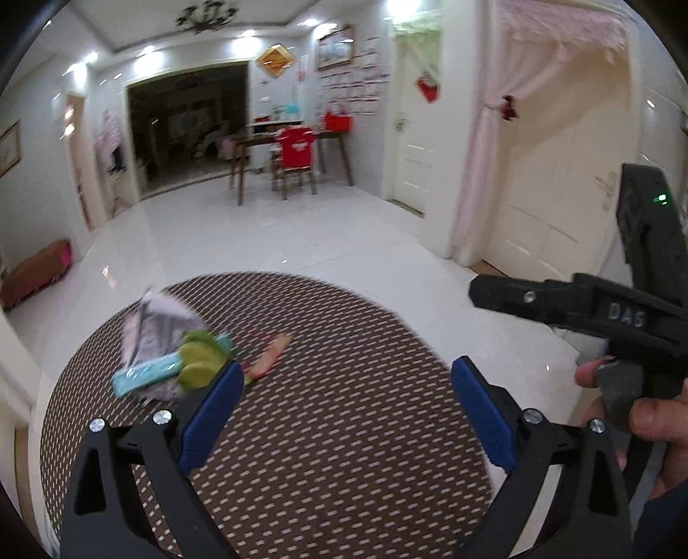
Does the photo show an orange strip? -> Yes.
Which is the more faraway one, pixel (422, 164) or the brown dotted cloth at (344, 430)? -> Pixel (422, 164).
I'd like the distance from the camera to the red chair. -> Roughly 2.57 meters.
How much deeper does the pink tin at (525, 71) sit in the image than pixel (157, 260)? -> Can't see any pink tin.
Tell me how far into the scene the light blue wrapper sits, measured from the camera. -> Roughly 0.21 meters.
